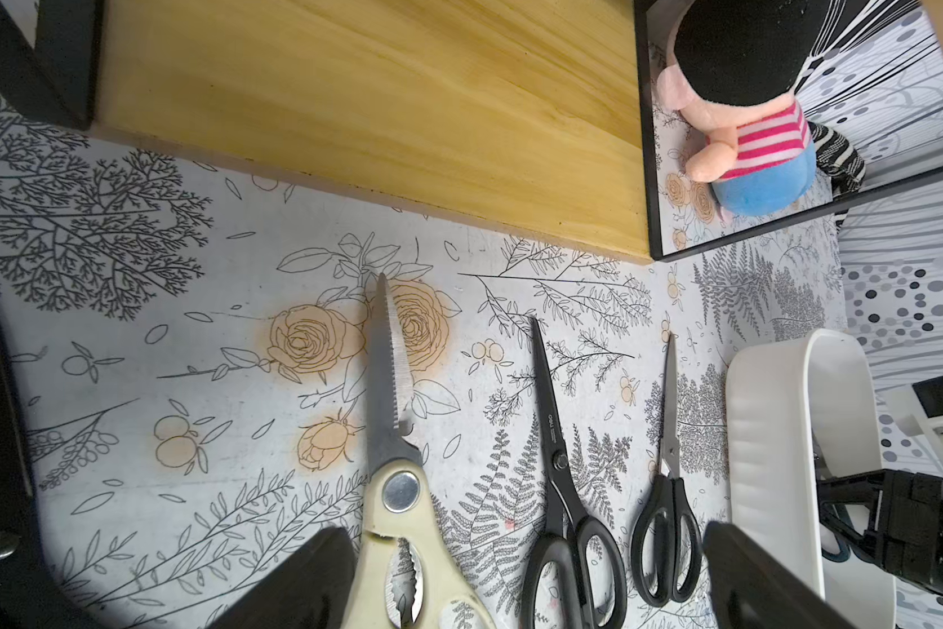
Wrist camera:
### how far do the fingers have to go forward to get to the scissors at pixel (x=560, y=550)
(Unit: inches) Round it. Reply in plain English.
The axial distance from the jaws to the scissors at pixel (x=560, y=550) is 3 inches.

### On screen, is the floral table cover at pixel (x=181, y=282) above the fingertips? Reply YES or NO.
YES.

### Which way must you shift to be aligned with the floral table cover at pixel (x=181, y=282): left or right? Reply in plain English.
The side of the gripper that the floral table cover at pixel (x=181, y=282) is on is the left.

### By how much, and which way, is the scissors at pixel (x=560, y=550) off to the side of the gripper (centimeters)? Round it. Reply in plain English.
Measured left/right from the fingertips, the scissors at pixel (x=560, y=550) sits 2 centimeters to the right.

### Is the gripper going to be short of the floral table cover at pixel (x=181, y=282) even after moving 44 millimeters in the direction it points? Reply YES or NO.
YES

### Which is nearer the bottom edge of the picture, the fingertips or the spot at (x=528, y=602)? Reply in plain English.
The spot at (x=528, y=602) is closer to the bottom edge than the fingertips.

